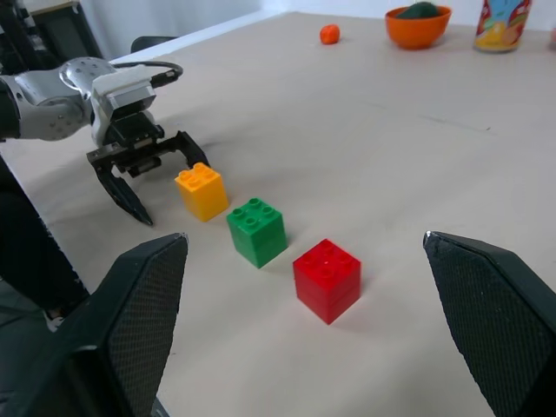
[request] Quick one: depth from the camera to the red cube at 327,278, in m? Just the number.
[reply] 0.19
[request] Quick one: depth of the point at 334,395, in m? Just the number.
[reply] 0.18
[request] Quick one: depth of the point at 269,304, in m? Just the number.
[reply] 0.23
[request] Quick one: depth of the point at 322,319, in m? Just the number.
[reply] 0.21
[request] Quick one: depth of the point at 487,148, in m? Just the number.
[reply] 0.32
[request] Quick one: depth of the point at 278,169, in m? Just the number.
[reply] 0.35
